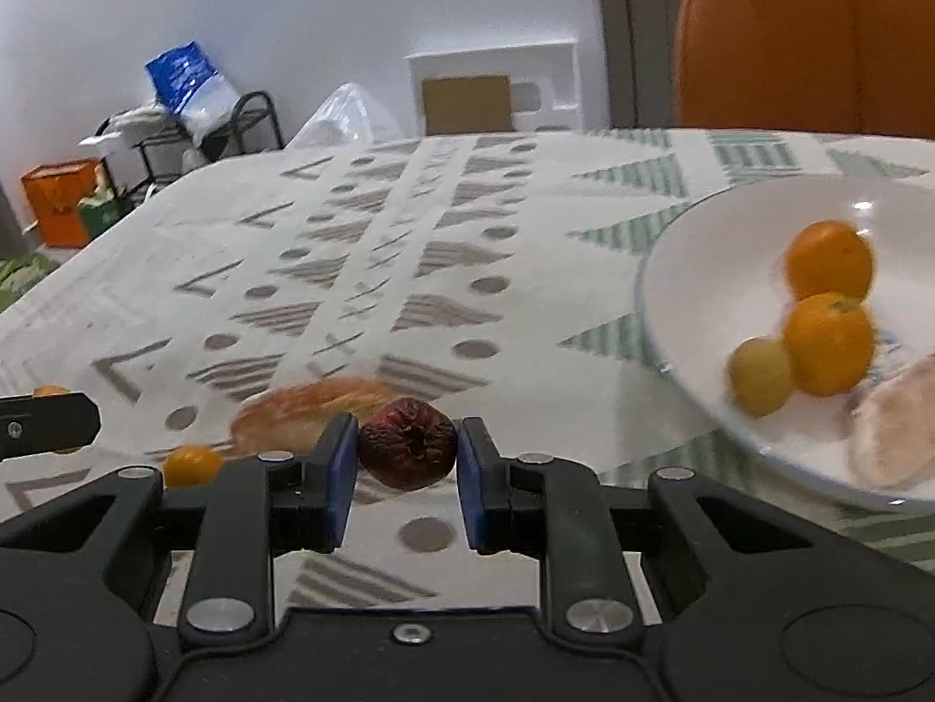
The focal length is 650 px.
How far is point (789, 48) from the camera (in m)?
0.562
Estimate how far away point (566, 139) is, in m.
0.464
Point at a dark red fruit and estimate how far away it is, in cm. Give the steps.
Position in the image: (409, 438)
Endpoints: (380, 411), (436, 480)
Apparent size = sqrt((436 - 380)^2 + (480 - 411)^2) = 89 px
Real size ≈ 1.9 cm
Depth = focal length * real size / apparent size = 650 * 1.9 / 89 = 13.9 cm
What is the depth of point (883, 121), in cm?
56.9
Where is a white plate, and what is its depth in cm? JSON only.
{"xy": [712, 286], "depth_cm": 25.2}
